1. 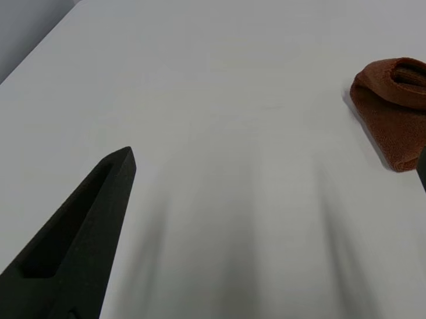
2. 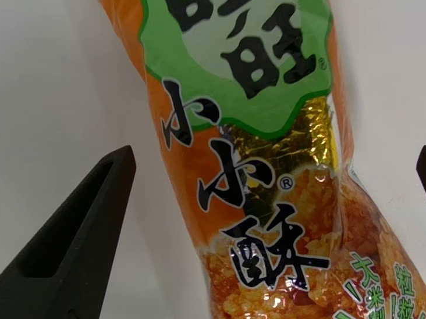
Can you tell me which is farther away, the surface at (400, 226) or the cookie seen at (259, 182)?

surface at (400, 226)

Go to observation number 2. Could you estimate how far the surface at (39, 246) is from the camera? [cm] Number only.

8.3

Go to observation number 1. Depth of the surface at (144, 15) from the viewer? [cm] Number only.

52.4

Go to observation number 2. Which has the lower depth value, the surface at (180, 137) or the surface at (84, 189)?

surface at (84, 189)

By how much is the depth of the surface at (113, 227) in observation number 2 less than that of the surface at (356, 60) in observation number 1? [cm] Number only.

26.0

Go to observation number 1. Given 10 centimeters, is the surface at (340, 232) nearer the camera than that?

no

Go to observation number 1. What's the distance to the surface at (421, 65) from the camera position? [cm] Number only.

22.9

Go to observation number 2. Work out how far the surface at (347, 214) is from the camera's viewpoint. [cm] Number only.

13.4

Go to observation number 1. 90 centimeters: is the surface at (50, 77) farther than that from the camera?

no

